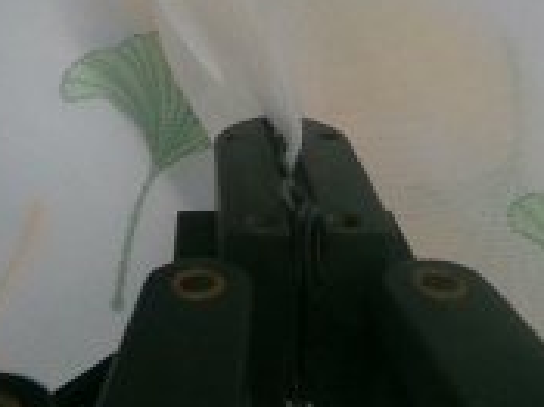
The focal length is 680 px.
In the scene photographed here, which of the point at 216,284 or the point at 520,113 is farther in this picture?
the point at 520,113

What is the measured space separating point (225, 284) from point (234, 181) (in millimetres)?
21

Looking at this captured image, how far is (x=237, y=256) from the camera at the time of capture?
81 mm

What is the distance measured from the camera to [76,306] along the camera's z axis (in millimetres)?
128

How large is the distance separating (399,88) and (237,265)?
0.075 m

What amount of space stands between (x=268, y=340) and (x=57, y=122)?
79 mm

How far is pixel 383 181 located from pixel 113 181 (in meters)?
0.054

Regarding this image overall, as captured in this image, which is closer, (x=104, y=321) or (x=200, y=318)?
(x=200, y=318)

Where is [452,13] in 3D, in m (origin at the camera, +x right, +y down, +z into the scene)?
(0.039, -0.041, 0.147)

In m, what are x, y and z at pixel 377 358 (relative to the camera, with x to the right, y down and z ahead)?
(0.011, 0.017, 0.076)

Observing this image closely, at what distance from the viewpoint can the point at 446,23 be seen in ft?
0.481

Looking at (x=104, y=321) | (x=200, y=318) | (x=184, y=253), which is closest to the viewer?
(x=200, y=318)

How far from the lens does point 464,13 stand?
147 millimetres

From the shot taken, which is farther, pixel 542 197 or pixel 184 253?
pixel 542 197

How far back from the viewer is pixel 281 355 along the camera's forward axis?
0.083 m

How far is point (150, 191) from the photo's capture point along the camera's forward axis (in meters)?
0.134

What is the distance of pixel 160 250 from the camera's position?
131 mm

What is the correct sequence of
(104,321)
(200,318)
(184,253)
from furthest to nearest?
(104,321) → (184,253) → (200,318)

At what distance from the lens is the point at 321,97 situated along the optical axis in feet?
0.452

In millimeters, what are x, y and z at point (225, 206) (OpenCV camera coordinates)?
(-6, 0, 86)

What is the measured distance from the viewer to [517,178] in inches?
5.37

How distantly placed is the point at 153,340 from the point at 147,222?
70 millimetres

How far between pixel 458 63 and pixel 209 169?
0.057m
